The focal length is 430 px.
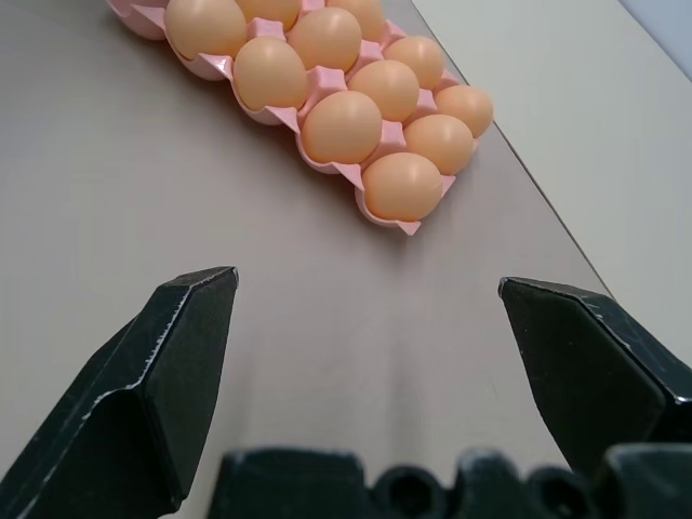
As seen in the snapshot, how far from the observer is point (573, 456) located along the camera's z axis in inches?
2.95

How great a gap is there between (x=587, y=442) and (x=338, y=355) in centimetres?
13.8

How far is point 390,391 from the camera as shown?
0.20 m

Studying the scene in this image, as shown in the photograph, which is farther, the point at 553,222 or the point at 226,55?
the point at 553,222

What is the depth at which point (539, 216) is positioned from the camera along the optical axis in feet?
1.00

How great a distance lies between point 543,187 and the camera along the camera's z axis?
0.32m

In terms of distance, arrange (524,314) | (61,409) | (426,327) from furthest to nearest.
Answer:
(426,327) > (524,314) > (61,409)

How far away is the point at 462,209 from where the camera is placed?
27.9 centimetres

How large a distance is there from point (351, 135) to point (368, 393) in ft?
0.42

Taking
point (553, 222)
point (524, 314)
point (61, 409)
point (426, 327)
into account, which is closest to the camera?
point (61, 409)

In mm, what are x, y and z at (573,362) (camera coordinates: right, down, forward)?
(41, 19, 75)

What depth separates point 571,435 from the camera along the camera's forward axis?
75 millimetres

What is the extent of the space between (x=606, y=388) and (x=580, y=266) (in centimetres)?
26.2

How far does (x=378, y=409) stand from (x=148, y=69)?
22.5 centimetres

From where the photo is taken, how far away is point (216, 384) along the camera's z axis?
0.09 metres

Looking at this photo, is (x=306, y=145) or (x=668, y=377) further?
(x=306, y=145)

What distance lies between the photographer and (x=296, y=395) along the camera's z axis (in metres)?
0.19

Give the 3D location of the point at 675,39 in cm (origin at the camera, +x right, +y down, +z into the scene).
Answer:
(40.9, -26.8, 51.7)

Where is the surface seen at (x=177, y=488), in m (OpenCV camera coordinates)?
(-0.026, 0.036, 0.066)

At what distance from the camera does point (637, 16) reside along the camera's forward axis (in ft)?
1.78

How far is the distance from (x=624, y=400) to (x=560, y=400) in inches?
0.64

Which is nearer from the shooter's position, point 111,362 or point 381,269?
point 111,362
